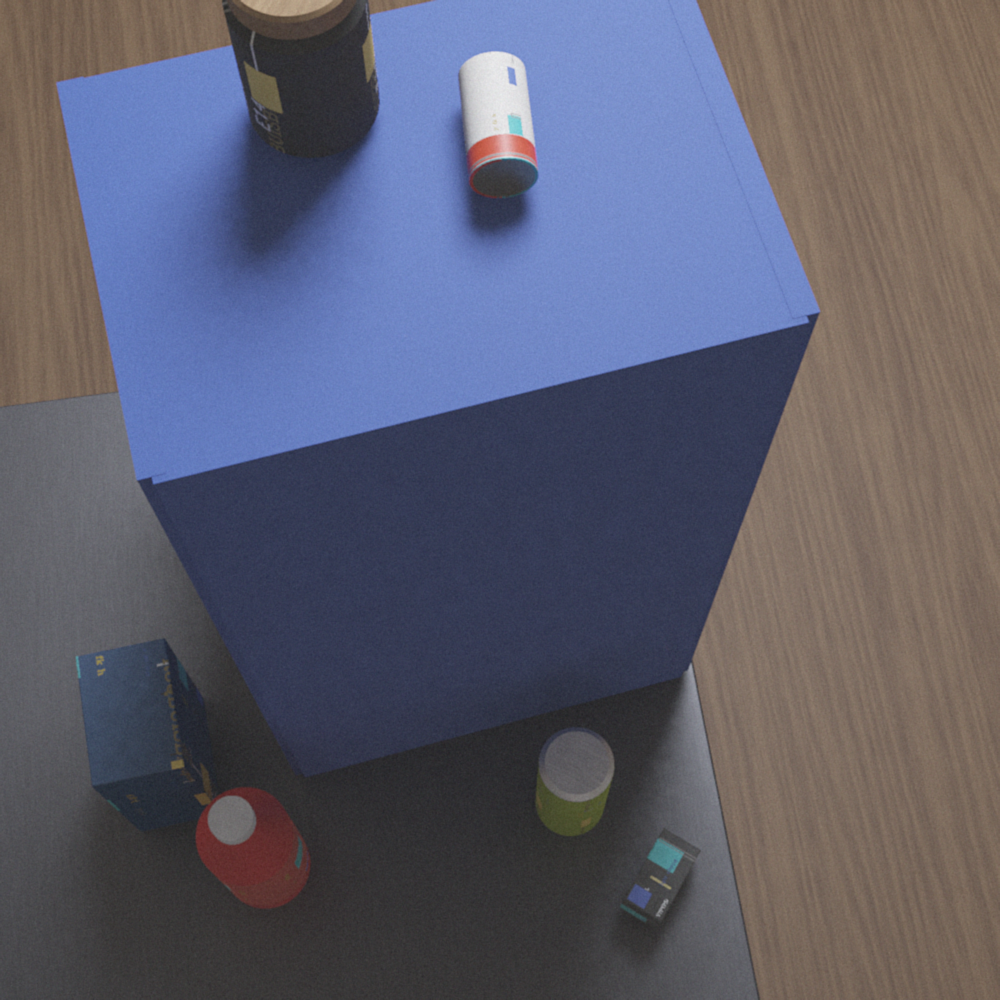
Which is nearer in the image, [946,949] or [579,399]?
[579,399]

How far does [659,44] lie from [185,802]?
667 millimetres

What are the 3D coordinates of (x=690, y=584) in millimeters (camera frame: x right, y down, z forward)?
(127, 56, 1063)

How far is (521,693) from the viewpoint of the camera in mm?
1197

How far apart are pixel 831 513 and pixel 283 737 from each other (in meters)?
1.030

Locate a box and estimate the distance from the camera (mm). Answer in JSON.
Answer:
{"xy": [146, 734], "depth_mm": 1100}

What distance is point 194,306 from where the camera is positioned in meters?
0.747

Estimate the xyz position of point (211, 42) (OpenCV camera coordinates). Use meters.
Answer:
(-0.410, -0.651, 2.271)

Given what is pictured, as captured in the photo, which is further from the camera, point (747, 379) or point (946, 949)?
point (946, 949)

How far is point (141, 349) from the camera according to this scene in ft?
2.421

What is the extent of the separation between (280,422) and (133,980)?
63.6cm

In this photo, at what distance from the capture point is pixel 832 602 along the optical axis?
6.381 feet

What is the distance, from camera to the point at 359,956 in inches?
47.14

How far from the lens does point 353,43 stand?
2.339 ft

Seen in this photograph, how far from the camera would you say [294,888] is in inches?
46.95

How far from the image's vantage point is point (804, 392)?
2055 millimetres

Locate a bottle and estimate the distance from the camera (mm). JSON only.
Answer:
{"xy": [253, 847], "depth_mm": 1080}

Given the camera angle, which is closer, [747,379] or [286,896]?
[747,379]

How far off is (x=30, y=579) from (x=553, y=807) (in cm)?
48.1
